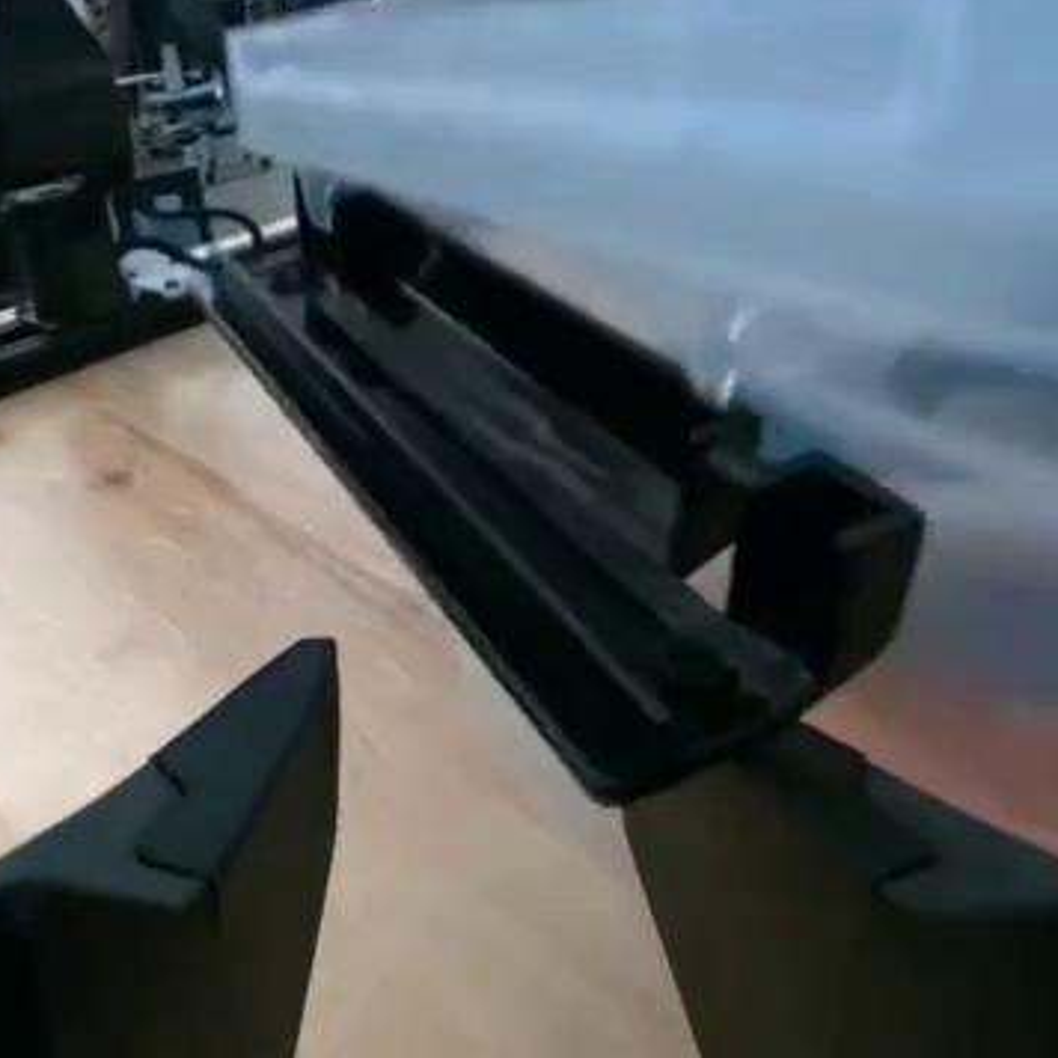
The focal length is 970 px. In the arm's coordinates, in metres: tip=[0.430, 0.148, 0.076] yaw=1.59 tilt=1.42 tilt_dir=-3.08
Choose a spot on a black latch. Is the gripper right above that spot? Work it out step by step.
Black latch: pixel (575, 569)
Spot straight below the gripper: (487, 681)
Offset right in the picture ~ 0.011 m
Offset up in the picture ~ -0.012 m, after correcting for the viewing angle (in raw pixels, the point is above the landing spot)
Picture right, in the arm's axes = (cos(yaw), sin(yaw)) = (cos(1.59), sin(1.59)) = (-0.019, 1.000)
Picture up, in the arm's axes = (-sin(yaw), cos(yaw)) = (-1.000, -0.019)
Move = offset right * picture right + offset up * picture up = 0.011 * (-0.019, 1.000) + (-0.012) * (-1.000, -0.019) = (0.012, 0.011) m
New position = tip + move = (0.430, 0.148) + (0.012, 0.011) = (0.442, 0.159) m
Distance to move = sqrt(0.012**2 + 0.011**2) = 0.016 m
Lined up (within 0.02 m)? 0.016 < 0.02, so yes
